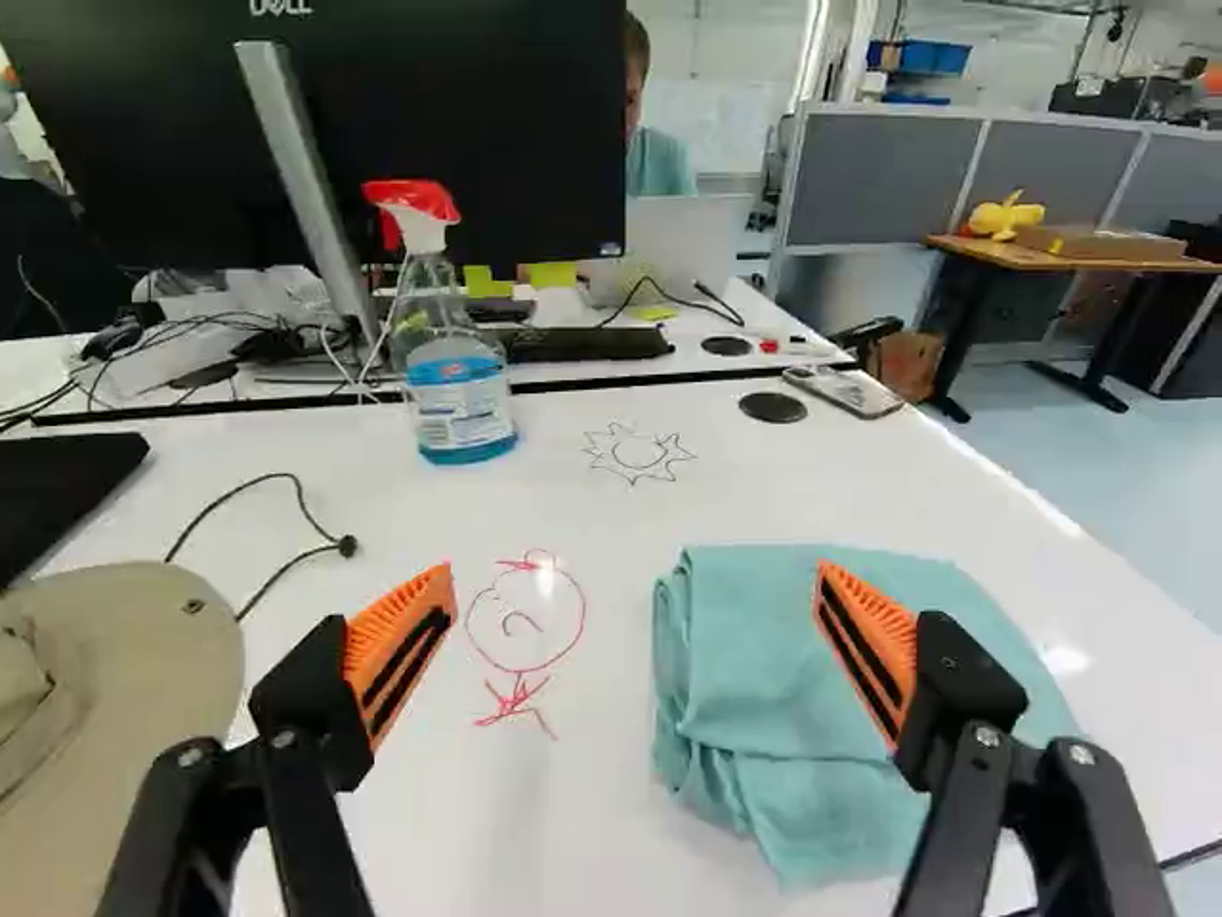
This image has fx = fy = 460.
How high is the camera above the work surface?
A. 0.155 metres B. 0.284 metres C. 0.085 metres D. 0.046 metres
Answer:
B.
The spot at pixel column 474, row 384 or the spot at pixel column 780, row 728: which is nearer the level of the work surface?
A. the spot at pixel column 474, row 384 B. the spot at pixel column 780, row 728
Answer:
B.
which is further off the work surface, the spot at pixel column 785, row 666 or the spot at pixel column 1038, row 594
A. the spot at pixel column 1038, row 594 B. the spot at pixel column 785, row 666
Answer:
B.
